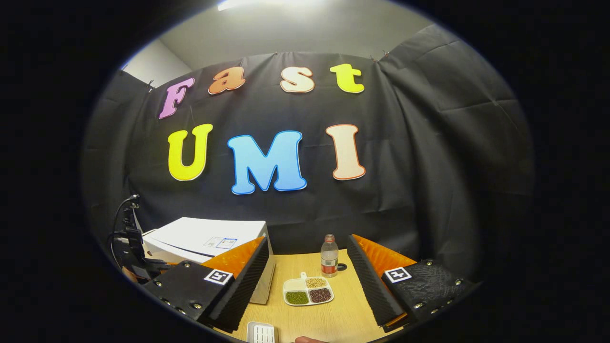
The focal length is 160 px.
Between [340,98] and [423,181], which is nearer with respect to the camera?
[423,181]

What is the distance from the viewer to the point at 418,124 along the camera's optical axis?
591mm

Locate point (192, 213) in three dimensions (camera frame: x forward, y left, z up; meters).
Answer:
(0.603, 0.585, -0.226)

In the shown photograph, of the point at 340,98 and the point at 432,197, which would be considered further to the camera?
the point at 340,98

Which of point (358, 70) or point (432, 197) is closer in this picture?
point (432, 197)

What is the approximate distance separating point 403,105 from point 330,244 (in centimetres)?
87.1

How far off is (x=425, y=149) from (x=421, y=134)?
9.4 cm

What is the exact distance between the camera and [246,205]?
648 millimetres

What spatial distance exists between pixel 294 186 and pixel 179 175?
61.3 centimetres

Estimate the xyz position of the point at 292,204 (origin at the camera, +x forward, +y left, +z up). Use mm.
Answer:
(669, 62, -150)

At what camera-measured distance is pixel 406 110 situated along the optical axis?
64.0 centimetres

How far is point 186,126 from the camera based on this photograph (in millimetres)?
595

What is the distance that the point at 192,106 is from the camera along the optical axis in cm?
59.7

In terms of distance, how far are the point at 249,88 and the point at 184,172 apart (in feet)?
1.966

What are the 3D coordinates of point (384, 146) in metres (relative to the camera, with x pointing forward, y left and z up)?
(0.699, -0.402, 0.160)

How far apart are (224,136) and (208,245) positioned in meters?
0.555

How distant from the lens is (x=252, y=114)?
654 mm

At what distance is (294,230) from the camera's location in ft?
2.075

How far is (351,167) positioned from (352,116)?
12.28 inches

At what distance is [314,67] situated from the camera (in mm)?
699

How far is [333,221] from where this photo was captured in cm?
65.8
